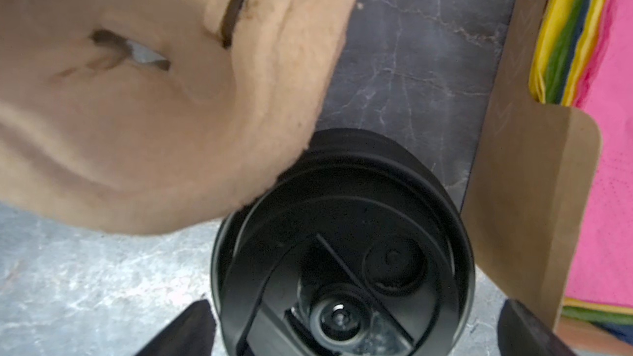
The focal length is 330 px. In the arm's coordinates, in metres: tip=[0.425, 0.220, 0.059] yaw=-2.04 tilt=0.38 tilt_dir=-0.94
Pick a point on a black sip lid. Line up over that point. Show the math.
Black sip lid: pixel (340, 256)
Spot straight below the gripper: (349, 311)
Gap right in the image ≈ -0.002 m
Gap up in the image ≈ 0.016 m
Image right, in the arm's axes = (cos(yaw), sin(yaw)) = (cos(-2.04), sin(-2.04)) = (-0.452, -0.892)
Image up, in the arm's axes = (-sin(yaw), cos(yaw)) = (0.892, -0.452)
Move = gap right × image right + gap up × image up = -0.002 × (-0.452, -0.892) + 0.016 × (0.892, -0.452) = (0.015, -0.005) m
Target = tip + move = (0.425, 0.220) + (0.015, -0.005) = (0.440, 0.215) m
Distance to move = √(0.015² + (-0.005)²) = 0.016 m
Lined up to begin with (within 0.02 m)? 0.016 < 0.02, so yes
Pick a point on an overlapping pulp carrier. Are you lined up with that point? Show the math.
Overlapping pulp carrier: pixel (108, 52)
Spot straight below the gripper: (349, 311)
Gap right in the image ≈ -0.067 m
Gap up in the image ≈ 0.072 m
Image right, in the arm's axes = (cos(yaw), sin(yaw)) = (cos(-2.04), sin(-2.04)) = (-0.452, -0.892)
Image up, in the arm's axes = (-sin(yaw), cos(yaw)) = (0.892, -0.452)
Move = gap right × image right + gap up × image up = -0.067 × (-0.452, -0.892) + 0.072 × (0.892, -0.452) = (0.095, 0.027) m
Target = tip + move = (0.425, 0.220) + (0.095, 0.027) = (0.520, 0.247) m
Distance to move = √(0.095² + 0.027²) = 0.099 m
Lined up (within 0.02 m)? 0.099 ≥ 0.02, so no
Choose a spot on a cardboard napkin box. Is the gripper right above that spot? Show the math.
Cardboard napkin box: pixel (527, 179)
Spot straight below the gripper: (349, 311)
Gap right in the image ≈ 0.060 m
Gap up in the image ≈ 0.034 m
Image right, in the arm's axes = (cos(yaw), sin(yaw)) = (cos(-2.04), sin(-2.04)) = (-0.452, -0.892)
Image up, in the arm's axes = (-sin(yaw), cos(yaw)) = (0.892, -0.452)
Move = gap right × image right + gap up × image up = 0.060 × (-0.452, -0.892) + 0.034 × (0.892, -0.452) = (0.003, -0.069) m
Target = tip + move = (0.425, 0.220) + (0.003, -0.069) = (0.428, 0.151) m
Distance to move = √(0.003² + (-0.069)²) = 0.069 m
Lined up (within 0.02 m)? 0.069 ≥ 0.02, so no
